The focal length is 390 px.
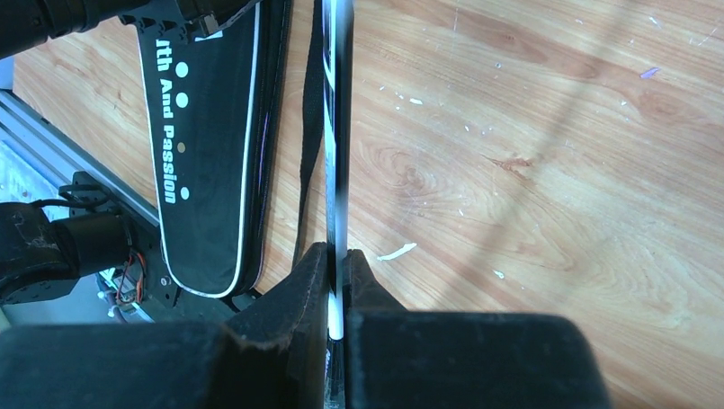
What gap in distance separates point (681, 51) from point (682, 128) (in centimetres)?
3.8

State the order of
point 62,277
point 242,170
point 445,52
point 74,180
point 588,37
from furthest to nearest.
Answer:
1. point 74,180
2. point 62,277
3. point 242,170
4. point 445,52
5. point 588,37

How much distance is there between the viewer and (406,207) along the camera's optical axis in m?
0.27

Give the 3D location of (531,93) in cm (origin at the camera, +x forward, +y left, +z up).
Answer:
(22.6, -9.8, 6.5)

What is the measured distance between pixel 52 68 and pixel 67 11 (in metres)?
0.36

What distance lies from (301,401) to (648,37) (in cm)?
23.6

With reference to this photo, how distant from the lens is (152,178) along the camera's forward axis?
1.291 feet

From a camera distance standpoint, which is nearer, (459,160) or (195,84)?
(459,160)

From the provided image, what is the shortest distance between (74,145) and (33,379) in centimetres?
54.2

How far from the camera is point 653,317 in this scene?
217mm

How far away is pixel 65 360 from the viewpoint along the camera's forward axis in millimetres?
32

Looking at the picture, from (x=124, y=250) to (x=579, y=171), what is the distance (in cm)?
42.3

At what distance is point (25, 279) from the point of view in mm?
313

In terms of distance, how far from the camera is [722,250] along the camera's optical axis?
0.652ft

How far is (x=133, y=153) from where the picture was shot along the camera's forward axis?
401mm

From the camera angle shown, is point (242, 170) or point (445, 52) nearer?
point (445, 52)

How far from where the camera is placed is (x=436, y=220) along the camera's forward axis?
26.4 cm

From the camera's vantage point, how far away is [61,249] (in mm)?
348

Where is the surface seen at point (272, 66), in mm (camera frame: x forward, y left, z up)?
(285, 67, 103)

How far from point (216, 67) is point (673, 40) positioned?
28.9 cm

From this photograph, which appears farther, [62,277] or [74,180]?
[74,180]

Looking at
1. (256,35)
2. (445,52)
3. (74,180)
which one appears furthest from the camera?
(74,180)

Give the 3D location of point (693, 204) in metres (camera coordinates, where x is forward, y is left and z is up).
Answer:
(0.201, -0.171, 0.000)
